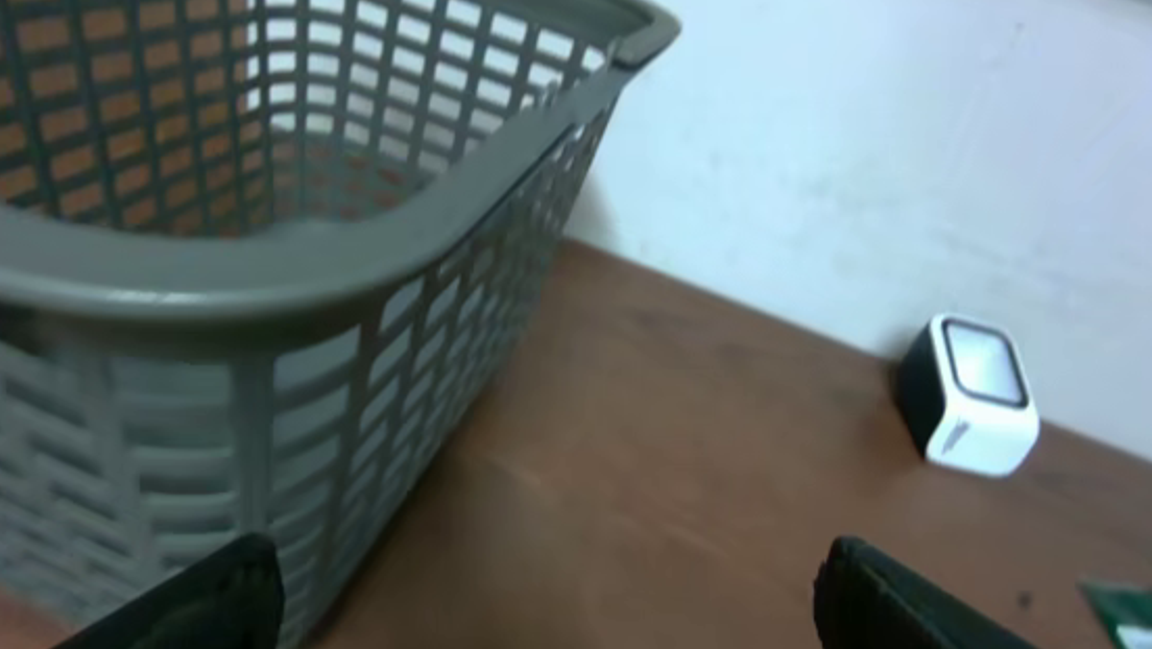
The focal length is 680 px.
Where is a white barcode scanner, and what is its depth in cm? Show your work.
Position in the image: (961, 382)
Endpoints: (936, 318), (991, 474)
Size in the image = √((991 − 936)² + (474 − 318)²) = 165 px
Physical size ≈ 14.3 cm
Distance = focal length × physical size ÷ size in the image = 680 × 14.3 ÷ 165 = 58.9 cm
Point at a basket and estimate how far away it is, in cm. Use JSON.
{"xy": [278, 136], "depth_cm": 53.5}
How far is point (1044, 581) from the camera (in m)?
0.510
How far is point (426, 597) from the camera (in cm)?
38.3
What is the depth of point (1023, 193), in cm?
59.8
